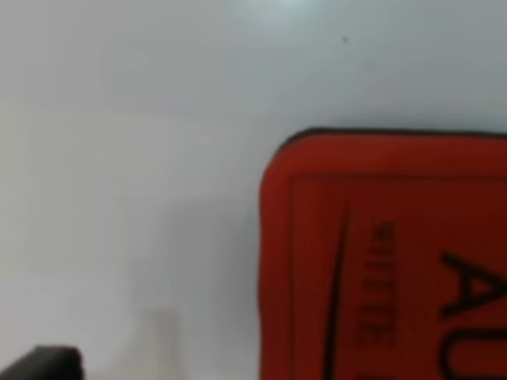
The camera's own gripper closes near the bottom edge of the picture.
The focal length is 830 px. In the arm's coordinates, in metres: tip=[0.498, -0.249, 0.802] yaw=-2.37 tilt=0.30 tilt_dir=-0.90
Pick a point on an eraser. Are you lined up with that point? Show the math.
Eraser: at (419, 312)
Spot straight below the gripper: (379, 307)
Offset right in the picture ≈ 0.008 m
Offset up in the picture ≈ -0.001 m
Picture right, in the arm's axes = (cos(yaw), sin(yaw)) = (cos(-2.37), sin(-2.37)) = (-0.717, -0.697)
Picture up, in the arm's axes = (-sin(yaw), cos(yaw)) = (0.697, -0.717)
Move = offset right * picture right + offset up * picture up = 0.008 * (-0.717, -0.697) + (-0.001) * (0.697, -0.717) = (-0.006, -0.005) m
Target = tip + move = (0.498, -0.249) + (-0.006, -0.005) = (0.492, -0.254) m
Distance to move = sqrt((-0.006)^2 + (-0.005)^2) = 0.008 m
Lined up (within 0.02 m)? 0.008 < 0.02, so yes
